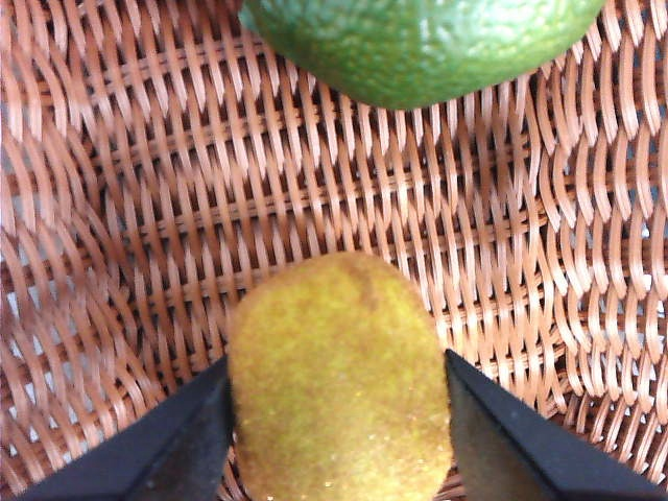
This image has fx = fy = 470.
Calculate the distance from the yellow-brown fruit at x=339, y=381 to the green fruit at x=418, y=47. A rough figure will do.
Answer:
approximately 0.07 m
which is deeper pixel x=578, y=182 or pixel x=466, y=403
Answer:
pixel x=578, y=182
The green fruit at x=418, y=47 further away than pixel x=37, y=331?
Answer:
no
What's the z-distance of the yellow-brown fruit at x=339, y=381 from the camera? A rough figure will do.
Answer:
approximately 0.10 m
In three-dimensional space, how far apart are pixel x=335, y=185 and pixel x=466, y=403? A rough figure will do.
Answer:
approximately 0.07 m
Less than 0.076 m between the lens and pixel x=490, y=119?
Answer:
no
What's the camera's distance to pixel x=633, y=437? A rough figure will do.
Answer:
approximately 0.14 m
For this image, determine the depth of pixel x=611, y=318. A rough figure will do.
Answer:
approximately 0.14 m
